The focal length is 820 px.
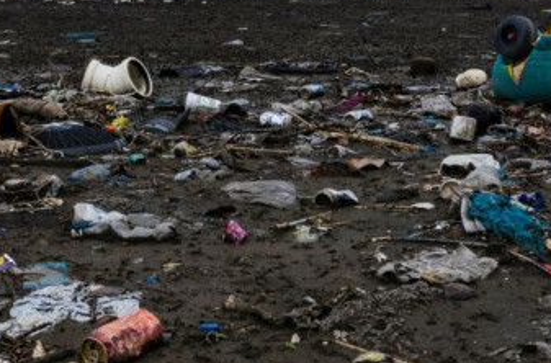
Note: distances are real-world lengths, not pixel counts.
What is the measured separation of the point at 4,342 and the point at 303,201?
2271 mm

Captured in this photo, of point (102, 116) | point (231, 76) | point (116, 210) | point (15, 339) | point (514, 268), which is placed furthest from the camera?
point (231, 76)

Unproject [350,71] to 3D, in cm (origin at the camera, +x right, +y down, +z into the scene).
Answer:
(88, -129, 957)

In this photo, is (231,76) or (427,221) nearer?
(427,221)

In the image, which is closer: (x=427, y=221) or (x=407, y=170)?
(x=427, y=221)

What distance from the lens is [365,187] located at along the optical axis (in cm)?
542

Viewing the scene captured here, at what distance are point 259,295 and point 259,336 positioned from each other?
389 mm

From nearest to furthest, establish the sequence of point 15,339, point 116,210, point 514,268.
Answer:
point 15,339 → point 514,268 → point 116,210

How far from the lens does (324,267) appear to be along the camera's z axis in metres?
4.09

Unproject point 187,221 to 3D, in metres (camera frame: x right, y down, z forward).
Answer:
(-0.52, 0.23, 4.78)

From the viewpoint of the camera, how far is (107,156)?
240 inches

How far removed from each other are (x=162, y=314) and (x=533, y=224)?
6.46 ft

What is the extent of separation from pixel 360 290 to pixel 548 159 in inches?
110

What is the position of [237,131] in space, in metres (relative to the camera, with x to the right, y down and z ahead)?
(-0.32, -0.42, 6.83)

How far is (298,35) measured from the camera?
41.8ft

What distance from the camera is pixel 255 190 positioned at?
5.18 meters

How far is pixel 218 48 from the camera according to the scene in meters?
11.4

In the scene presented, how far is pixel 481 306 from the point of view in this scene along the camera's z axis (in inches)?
145

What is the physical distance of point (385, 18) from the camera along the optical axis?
14989 mm

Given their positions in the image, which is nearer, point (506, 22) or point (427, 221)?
point (427, 221)

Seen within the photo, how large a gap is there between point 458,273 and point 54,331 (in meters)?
1.86

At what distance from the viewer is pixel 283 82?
8998 mm

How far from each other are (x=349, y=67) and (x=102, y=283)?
21.1 feet
